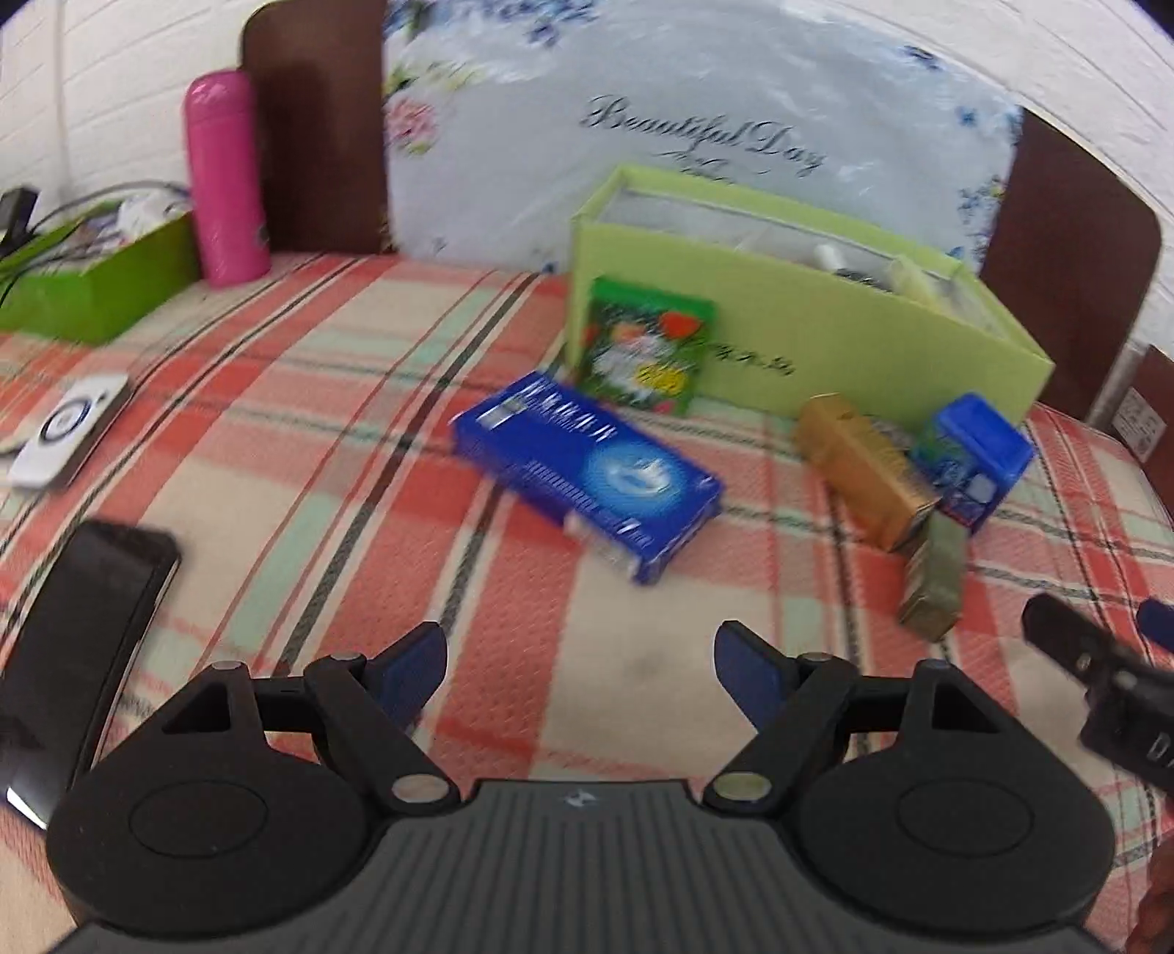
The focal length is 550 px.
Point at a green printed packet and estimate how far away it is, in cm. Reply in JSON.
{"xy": [646, 343], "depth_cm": 25.0}
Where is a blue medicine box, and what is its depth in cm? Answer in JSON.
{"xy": [621, 492], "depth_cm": 21.3}
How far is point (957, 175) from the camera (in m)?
0.280
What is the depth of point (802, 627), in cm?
19.5
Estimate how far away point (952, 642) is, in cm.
19.4
